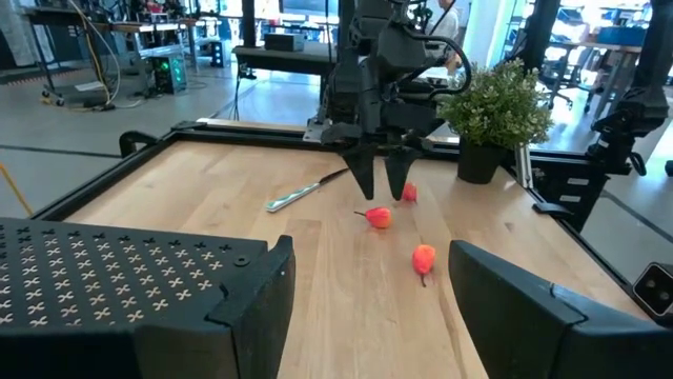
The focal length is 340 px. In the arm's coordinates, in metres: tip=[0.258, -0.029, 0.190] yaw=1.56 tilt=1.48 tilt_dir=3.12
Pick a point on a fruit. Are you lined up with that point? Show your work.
Fruit: pixel (380, 216)
Spot straight below the gripper: below the image
Gap right in the image: about 0.060 m
Gap up in the image: about 0.332 m
Image right, in the arm's axes = (cos(yaw), sin(yaw)) = (cos(1.56), sin(1.56)) = (0.011, 1.000)
Image up, in the arm's axes = (-sin(yaw), cos(yaw)) = (-1.000, 0.011)
Move = gap right * image right + gap up * image up = 0.060 * (0.011, 1.000) + 0.332 * (-1.000, 0.011) = (-0.331, 0.064) m
New position = tip + move = (0.258, -0.029) + (-0.331, 0.064) = (-0.073, 0.035) m
Distance to move = sqrt((-0.331)^2 + 0.064^2) = 0.337 m
Lined up (within 0.02 m)? 0.337 >= 0.02, so no
